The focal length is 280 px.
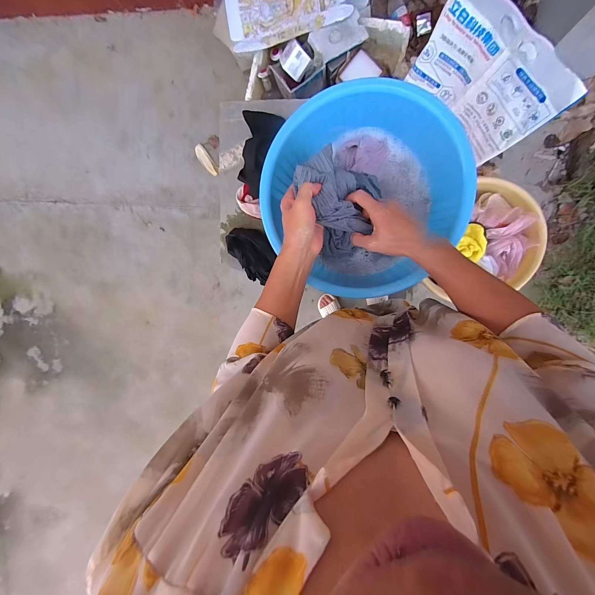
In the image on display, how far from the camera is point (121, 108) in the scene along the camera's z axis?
151.1cm

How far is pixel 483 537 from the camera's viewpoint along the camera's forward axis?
0.15 meters

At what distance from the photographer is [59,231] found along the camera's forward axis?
172.0 cm

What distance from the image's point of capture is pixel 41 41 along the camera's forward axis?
1.49 meters

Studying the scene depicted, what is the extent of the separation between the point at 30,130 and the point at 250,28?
4.742 ft

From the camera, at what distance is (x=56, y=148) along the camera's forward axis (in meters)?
1.60

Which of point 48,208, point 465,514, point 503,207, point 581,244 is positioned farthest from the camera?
point 48,208

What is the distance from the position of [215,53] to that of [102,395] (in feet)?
7.29

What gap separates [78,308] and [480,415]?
2.29 meters

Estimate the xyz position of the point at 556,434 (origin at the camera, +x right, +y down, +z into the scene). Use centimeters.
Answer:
(17.6, 9.3, 18.7)

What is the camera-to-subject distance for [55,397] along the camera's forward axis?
1852mm

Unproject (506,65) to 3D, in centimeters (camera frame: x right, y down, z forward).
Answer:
(46.9, -52.1, 61.9)

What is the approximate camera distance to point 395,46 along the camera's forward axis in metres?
1.09

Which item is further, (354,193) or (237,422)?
(354,193)

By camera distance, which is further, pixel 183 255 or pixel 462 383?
pixel 183 255

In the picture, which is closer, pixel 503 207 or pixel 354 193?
pixel 354 193

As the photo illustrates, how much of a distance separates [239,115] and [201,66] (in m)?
0.74

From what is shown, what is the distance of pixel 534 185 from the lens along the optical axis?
1.30 m

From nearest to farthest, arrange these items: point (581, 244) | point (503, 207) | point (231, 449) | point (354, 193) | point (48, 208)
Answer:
point (231, 449) < point (354, 193) < point (503, 207) < point (581, 244) < point (48, 208)

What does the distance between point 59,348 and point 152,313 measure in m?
0.78

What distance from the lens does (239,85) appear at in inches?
56.15

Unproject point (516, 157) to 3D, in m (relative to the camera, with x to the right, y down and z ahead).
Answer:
(1.064, -0.679, 1.339)

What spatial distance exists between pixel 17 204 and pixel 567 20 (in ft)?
9.16
